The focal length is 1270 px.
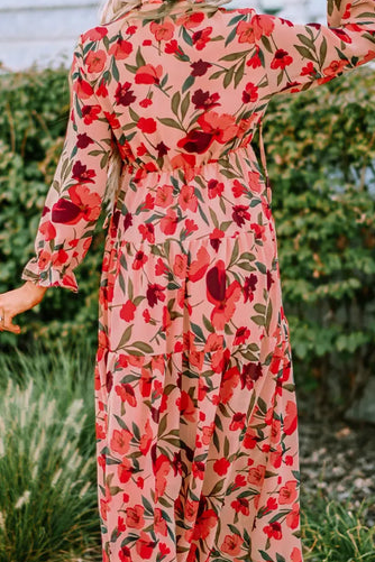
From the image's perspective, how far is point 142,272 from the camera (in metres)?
3.02

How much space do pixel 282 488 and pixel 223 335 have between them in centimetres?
44

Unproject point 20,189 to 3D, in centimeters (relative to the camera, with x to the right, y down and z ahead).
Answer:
(-79, -44, 605)

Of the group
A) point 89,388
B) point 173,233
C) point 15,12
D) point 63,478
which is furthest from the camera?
point 15,12

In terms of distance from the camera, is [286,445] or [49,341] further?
[49,341]

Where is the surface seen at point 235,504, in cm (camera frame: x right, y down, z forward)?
(12, 56, 318)

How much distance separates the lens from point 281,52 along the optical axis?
9.76 feet

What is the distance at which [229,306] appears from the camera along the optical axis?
9.90 feet

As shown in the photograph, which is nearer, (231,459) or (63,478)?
(231,459)

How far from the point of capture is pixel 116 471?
3.02 m

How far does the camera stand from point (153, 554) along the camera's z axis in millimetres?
2985

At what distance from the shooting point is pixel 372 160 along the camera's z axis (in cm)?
547

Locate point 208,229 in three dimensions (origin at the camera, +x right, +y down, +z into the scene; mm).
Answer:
(49, -121, 2995)

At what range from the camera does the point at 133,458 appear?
118 inches

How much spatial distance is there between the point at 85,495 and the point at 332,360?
197 centimetres

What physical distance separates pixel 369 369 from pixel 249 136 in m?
3.09

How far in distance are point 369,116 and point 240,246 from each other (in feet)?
8.04

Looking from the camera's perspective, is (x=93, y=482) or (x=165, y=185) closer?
(x=165, y=185)

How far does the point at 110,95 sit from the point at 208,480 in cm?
96

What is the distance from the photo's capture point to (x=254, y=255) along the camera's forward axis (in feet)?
9.98

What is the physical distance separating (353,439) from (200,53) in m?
3.34

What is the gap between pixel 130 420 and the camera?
2998 millimetres

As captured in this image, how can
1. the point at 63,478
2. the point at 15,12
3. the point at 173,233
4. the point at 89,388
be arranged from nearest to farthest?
the point at 173,233 < the point at 63,478 < the point at 89,388 < the point at 15,12
